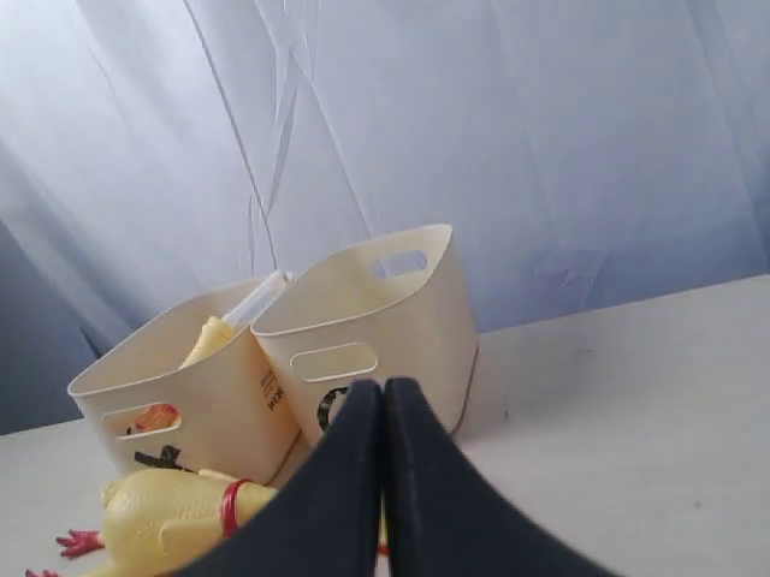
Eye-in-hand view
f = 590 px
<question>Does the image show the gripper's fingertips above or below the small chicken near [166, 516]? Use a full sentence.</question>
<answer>The gripper's fingertips appear above the small chicken near [166, 516] in the image.</answer>
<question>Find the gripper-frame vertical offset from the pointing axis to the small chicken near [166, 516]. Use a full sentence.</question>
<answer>The TCP, moving up or down in the gripper's own frame to center on the small chicken near [166, 516], needs to go 10.8in down.</answer>
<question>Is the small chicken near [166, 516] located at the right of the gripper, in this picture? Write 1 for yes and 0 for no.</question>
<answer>0</answer>
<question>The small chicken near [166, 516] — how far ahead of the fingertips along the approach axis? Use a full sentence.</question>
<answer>To be level with the small chicken near [166, 516], the gripper must still advance 10.6in.</answer>
